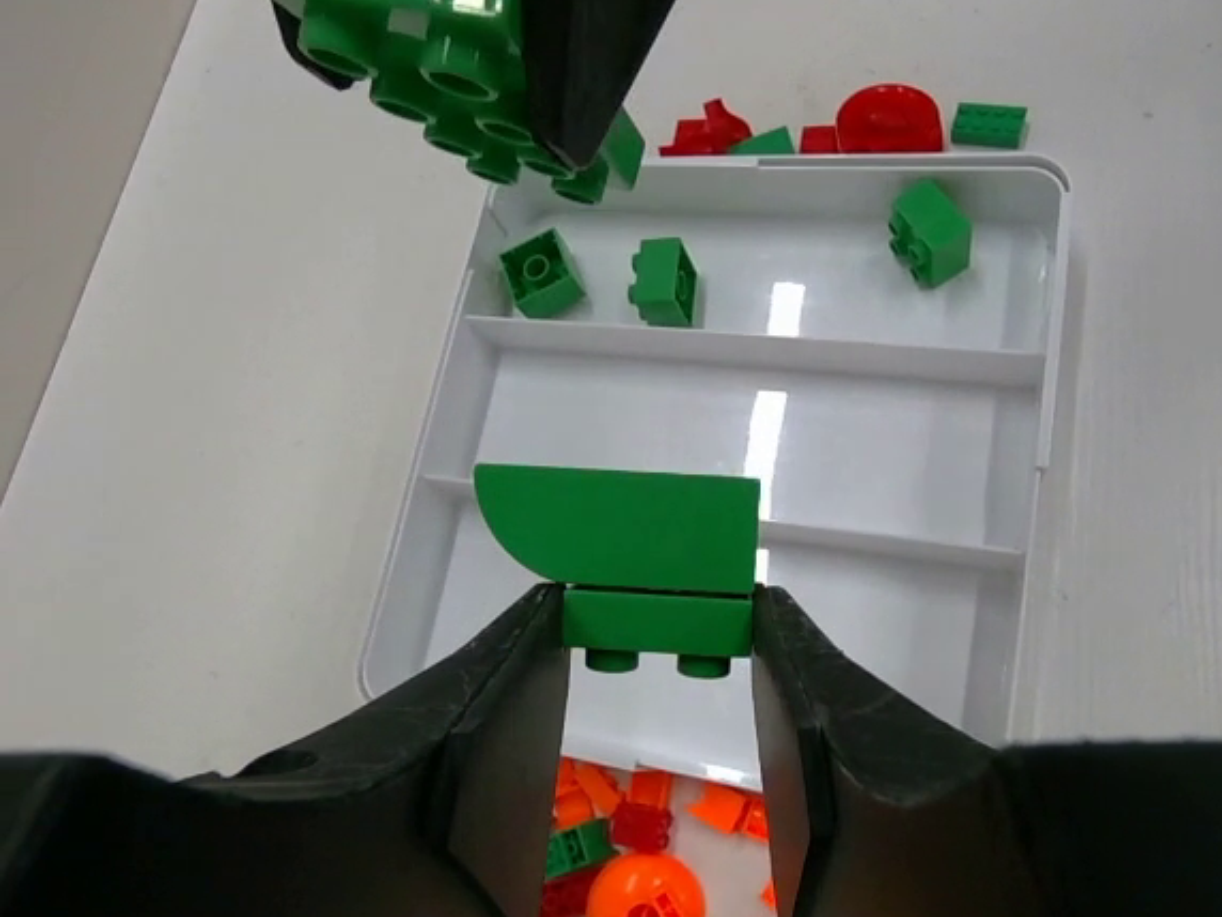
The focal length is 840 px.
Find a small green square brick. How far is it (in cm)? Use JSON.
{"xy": [979, 125], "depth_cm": 39.0}
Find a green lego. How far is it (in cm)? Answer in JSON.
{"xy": [663, 291], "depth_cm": 37.3}
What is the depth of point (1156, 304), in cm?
35.5
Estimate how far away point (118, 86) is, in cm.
54.3
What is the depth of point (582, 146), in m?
0.108
